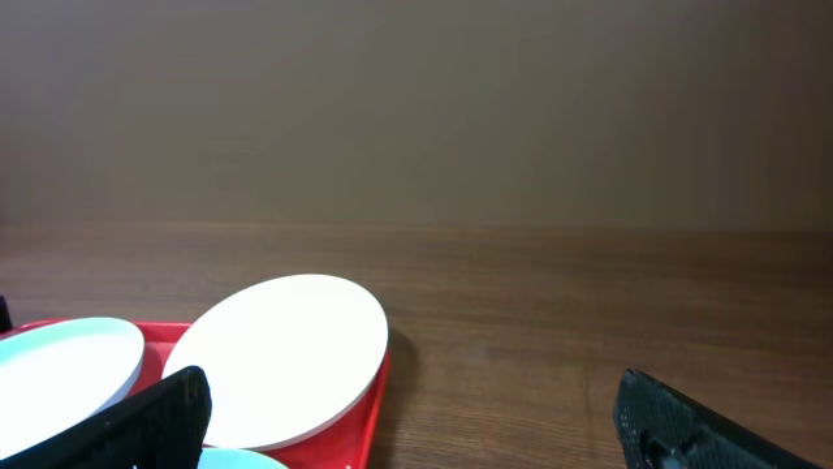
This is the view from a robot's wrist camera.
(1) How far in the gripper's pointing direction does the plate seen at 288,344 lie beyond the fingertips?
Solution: 9.3 inches
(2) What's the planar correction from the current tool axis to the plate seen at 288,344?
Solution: left: 4.5 inches / down: 7.2 inches
